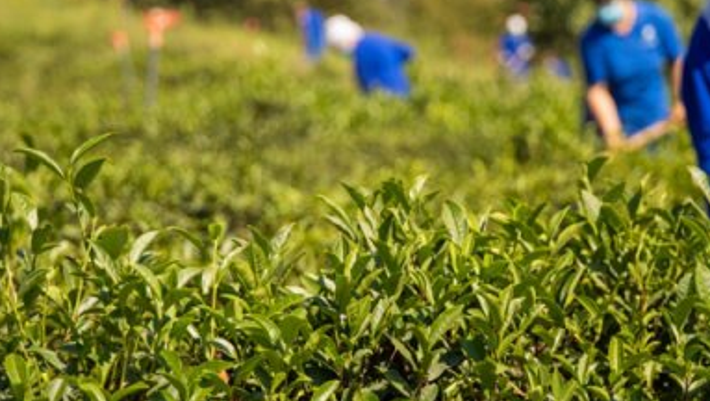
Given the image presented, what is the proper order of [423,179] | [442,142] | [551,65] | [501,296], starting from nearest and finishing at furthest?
[501,296] < [423,179] < [442,142] < [551,65]

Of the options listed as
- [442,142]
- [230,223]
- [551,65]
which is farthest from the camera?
[551,65]

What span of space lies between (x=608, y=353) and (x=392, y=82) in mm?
10003

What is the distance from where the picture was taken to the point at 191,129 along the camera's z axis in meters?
8.14

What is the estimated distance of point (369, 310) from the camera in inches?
71.2

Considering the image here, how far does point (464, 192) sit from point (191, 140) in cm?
352

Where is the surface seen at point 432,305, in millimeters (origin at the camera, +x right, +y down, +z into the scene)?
(130, 174, 1813)

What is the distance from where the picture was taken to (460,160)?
6.88 meters

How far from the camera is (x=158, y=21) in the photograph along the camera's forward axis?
43.2ft

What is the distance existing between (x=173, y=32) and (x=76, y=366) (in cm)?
2455

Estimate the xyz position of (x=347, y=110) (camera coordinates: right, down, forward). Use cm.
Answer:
(-6, -80, 966)

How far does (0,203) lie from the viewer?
5.92 feet

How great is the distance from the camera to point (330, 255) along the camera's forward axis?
6.22 feet

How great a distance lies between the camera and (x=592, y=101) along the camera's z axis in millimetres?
6215

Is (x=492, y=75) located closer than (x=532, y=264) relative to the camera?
No

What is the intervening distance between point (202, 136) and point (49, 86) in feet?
48.5

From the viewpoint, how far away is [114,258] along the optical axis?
1807 millimetres

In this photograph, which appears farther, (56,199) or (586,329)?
(56,199)

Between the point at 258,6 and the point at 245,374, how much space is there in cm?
3683

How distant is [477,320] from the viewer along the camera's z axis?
1769mm

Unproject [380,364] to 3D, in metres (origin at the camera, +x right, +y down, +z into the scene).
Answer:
(0.04, 0.27, 1.83)

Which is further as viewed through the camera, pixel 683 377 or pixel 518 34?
pixel 518 34

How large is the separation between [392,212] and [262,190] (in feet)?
11.6
